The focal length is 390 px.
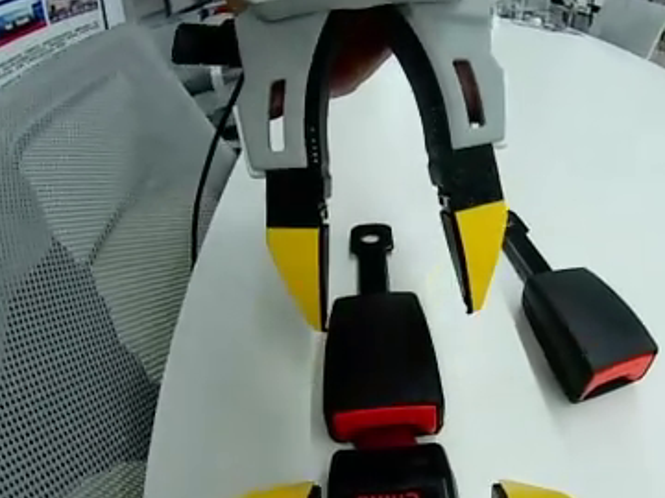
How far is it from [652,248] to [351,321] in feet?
0.852

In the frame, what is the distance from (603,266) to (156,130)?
383 millimetres

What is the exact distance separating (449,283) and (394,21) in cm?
15.8

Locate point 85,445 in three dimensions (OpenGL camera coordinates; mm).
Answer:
(-139, -95, -161)

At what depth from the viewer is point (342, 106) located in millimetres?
505

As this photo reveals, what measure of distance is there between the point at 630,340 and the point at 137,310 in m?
0.294

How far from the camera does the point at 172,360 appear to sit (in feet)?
0.698

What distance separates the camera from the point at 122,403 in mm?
199

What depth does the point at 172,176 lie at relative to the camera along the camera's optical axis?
1.095 feet

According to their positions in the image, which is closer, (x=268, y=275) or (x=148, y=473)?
(x=148, y=473)

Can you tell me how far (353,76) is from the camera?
0.168 m

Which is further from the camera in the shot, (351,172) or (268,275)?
(351,172)

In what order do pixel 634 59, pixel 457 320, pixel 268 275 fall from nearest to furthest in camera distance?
pixel 457 320, pixel 268 275, pixel 634 59

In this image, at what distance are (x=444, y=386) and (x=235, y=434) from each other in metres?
0.107

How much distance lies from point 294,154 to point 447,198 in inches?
2.38

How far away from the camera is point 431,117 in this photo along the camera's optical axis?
5.67 inches

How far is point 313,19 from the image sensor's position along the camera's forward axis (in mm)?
126

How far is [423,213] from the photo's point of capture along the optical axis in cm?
29.4

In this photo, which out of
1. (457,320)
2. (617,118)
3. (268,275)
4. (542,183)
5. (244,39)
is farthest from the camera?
(617,118)

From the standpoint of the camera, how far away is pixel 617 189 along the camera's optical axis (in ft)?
1.015

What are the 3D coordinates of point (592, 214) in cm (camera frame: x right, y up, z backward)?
(21.4, 3.8, -27.8)

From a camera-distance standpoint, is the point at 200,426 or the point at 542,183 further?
the point at 542,183

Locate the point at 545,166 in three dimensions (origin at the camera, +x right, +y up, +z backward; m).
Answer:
(0.205, 0.090, -0.341)
